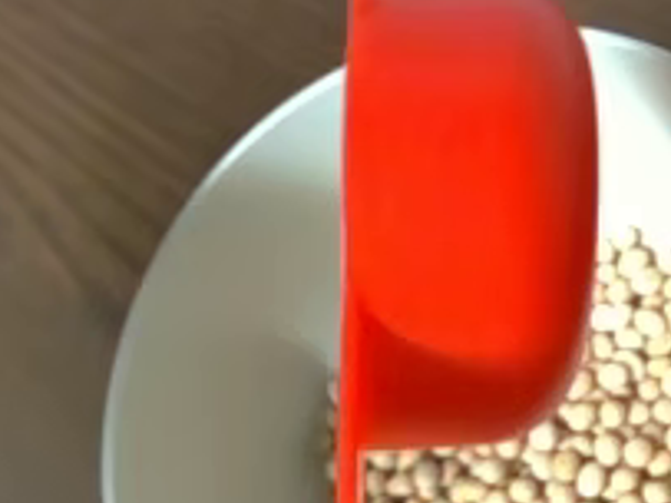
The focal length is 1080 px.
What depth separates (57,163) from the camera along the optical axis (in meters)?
0.44

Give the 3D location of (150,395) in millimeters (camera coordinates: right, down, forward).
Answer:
(-45, 35, 258)

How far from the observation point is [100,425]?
385mm

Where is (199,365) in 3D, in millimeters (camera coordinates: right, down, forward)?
(-34, 29, 269)

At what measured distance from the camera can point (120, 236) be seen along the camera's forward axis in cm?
40.8

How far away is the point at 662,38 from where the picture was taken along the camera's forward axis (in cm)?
33.1

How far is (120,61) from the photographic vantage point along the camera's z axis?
43.8cm

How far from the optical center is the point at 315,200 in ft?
0.89

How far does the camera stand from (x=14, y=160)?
0.45 m

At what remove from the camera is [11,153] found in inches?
17.74

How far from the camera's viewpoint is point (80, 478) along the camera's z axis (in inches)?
15.00

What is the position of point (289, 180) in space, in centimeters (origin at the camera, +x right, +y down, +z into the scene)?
(-1.1, -1.7, 26.6)

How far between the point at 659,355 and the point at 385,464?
74mm
